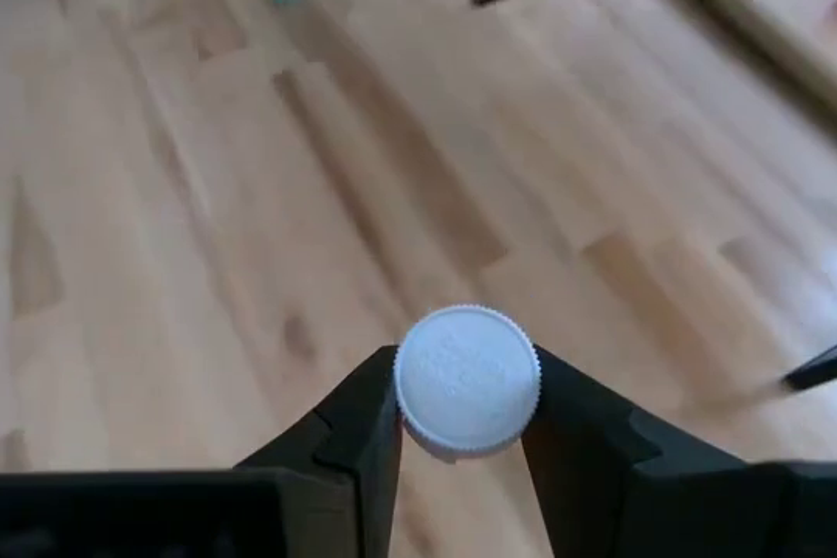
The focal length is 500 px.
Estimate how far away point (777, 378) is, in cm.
31.4
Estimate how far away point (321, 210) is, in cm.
34.9
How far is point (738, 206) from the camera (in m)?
0.375
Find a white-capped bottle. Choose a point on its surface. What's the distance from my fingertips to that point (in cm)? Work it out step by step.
Where the fingertips would meet: at (464, 363), depth ≈ 10.9 cm
White-capped bottle: at (467, 380), depth ≈ 8.9 cm
Ahead = object depth − fingertip depth = 8.9 − 10.9 = -2.0 cm
Right of the fingertips ≈ -0.1 cm
Down from the fingertips ≈ 0.0 cm
Straight-line distance = √(ahead² + right² + down²) = √((-2.0)² + (-0.1)² + 0.0²) = 2.0 cm
